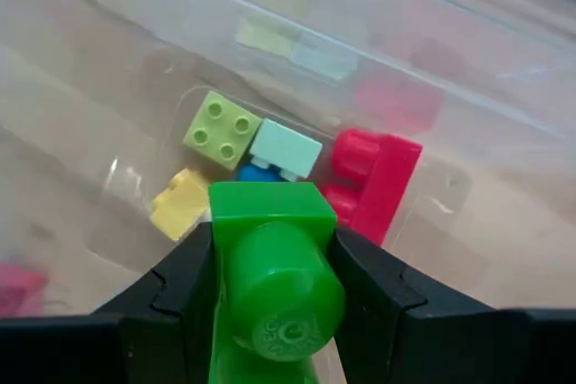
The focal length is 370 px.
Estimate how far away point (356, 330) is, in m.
0.078
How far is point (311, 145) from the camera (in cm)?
18.4
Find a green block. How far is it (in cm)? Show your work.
Position in the image: (225, 126)
Edge pixels: (195, 115), (248, 146)
Size in pixels = √((248 - 195)² + (146 - 115)²) = 61 px
Real size ≈ 3.3 cm
Depth = focal length × real size / size in pixels = 370 × 3.3 / 61 = 20.0 cm
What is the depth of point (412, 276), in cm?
7.0
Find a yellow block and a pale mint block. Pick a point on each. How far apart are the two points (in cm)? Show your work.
Yellow block: pixel (180, 204), depth ≈ 19.3 cm
Pale mint block: pixel (282, 148), depth ≈ 18.6 cm
Difference across the image ≈ 6.0 cm
Depth difference = 19.3 - 18.6 = 0.7 cm
Total distance = √(difference across the image² + depth difference²) = √(6.0² + 0.7²) = 6.0 cm
